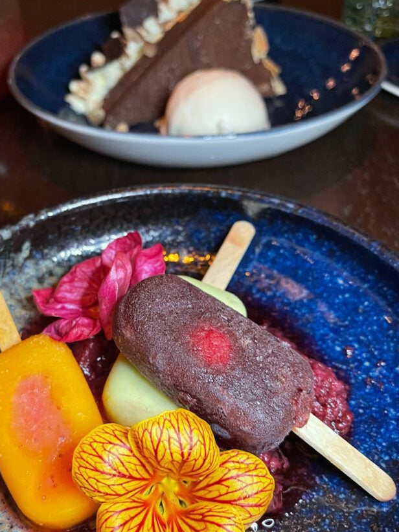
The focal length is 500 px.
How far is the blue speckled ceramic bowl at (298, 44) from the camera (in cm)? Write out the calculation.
Endpoints: (13, 96), (386, 74)
Actual span: about 24.1 cm
Span in the image = sqrt((386 - 13)^2 + (96 - 74)^2) = 374 px
Distance = focal length * actual span / span in the image = 500 * 24.1 / 374 = 32.2 cm
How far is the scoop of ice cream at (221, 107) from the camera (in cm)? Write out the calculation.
Endpoints: (159, 129), (269, 124)
Actual span: about 6.5 cm
Span in the image = sqrt((269 - 159)^2 + (129 - 124)^2) = 110 px
Distance = focal length * actual span / span in the image = 500 * 6.5 / 110 = 29.5 cm
